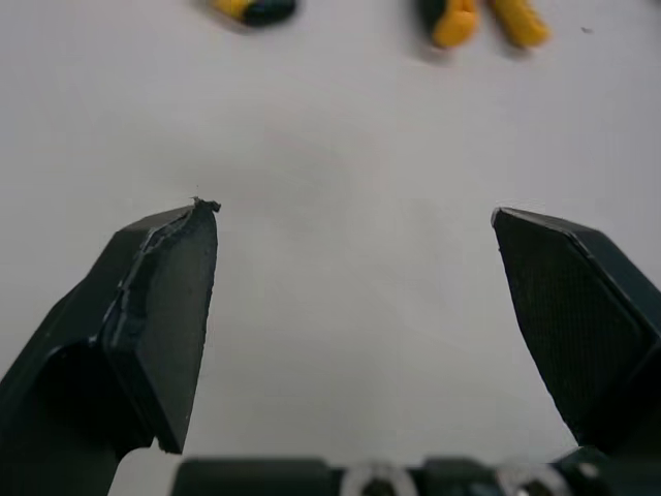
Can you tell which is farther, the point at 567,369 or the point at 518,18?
the point at 518,18

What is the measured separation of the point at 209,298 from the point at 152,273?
30 mm

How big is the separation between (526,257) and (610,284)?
0.079 feet

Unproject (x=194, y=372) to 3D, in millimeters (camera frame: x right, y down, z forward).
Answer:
(-26, 24, 76)

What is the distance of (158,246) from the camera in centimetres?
6.6

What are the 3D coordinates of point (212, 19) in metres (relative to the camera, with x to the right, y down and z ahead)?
(-0.058, -0.112, 0.199)

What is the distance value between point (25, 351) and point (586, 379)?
0.272ft

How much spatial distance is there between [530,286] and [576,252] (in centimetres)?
1.6

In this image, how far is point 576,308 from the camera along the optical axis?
6.7 centimetres

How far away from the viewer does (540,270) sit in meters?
0.078

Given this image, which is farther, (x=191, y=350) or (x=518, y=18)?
(x=518, y=18)

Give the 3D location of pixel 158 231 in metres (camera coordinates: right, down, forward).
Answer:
(-0.029, -0.002, 0.070)

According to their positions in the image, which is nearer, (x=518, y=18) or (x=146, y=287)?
(x=146, y=287)

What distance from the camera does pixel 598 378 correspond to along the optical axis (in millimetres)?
62

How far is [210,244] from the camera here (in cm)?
9.3

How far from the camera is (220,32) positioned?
0.644 feet

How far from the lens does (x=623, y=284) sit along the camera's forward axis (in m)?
0.060

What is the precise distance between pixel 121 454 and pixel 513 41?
0.871 feet

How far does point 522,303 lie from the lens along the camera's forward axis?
0.086 meters

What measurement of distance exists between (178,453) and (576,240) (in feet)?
0.249

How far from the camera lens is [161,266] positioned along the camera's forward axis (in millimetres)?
64
